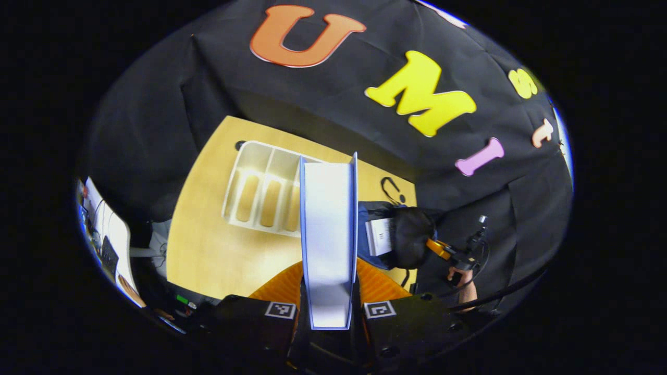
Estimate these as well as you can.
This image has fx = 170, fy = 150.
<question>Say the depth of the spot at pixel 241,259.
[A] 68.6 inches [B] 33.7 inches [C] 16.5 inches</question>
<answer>C</answer>
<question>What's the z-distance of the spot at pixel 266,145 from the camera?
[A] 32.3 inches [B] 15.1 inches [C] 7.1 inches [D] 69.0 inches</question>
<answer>B</answer>
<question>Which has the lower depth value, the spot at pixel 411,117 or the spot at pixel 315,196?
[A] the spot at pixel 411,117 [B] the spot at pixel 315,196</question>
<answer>B</answer>
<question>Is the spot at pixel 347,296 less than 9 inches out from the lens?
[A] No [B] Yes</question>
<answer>B</answer>
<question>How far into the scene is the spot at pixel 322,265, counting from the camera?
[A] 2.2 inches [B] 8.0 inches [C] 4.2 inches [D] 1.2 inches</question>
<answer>C</answer>
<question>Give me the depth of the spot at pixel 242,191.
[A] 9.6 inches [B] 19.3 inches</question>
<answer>B</answer>
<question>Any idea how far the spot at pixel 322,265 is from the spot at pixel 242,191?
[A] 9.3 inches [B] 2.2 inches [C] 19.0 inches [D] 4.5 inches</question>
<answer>C</answer>
